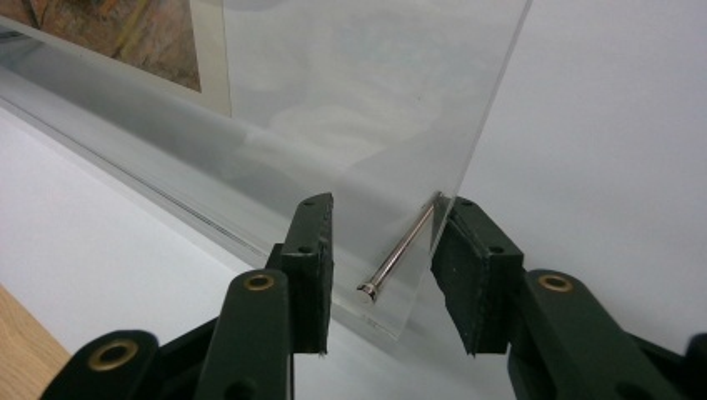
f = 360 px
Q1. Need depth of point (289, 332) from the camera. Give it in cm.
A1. Its depth is about 5.8 cm.

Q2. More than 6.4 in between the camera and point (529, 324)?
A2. nope

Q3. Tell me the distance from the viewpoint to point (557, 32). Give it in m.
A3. It's roughly 0.224 m from the lens.

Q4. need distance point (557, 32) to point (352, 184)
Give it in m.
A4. ~0.164 m

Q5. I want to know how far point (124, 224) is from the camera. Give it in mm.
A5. About 176 mm from the camera.

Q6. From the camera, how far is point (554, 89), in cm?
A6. 19.8 cm from the camera.

